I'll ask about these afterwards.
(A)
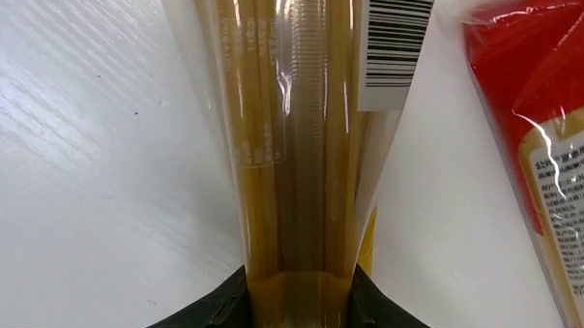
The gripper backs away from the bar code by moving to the left.
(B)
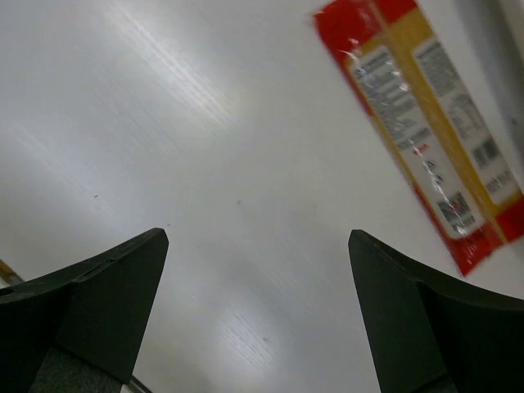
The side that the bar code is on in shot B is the right.
